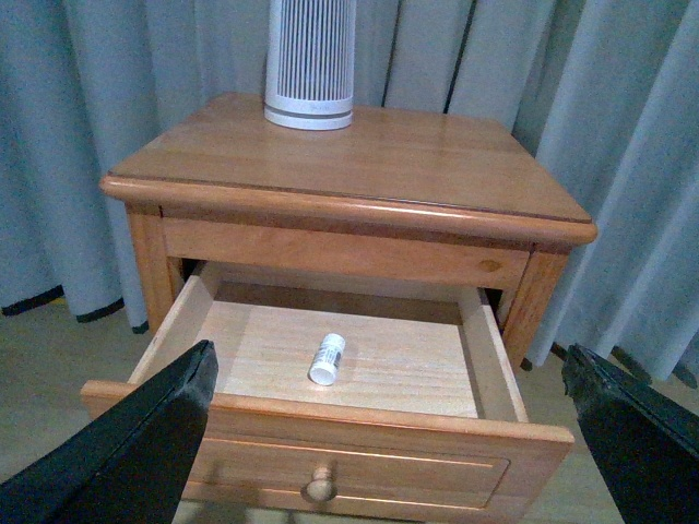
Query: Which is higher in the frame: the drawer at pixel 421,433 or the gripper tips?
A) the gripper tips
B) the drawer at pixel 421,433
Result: A
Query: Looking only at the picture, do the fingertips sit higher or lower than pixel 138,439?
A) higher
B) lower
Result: A
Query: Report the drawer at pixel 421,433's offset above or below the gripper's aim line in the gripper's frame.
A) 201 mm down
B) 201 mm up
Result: A
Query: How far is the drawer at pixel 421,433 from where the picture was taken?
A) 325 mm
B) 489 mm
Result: A
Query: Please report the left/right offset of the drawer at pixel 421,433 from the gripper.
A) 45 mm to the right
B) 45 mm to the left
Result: A
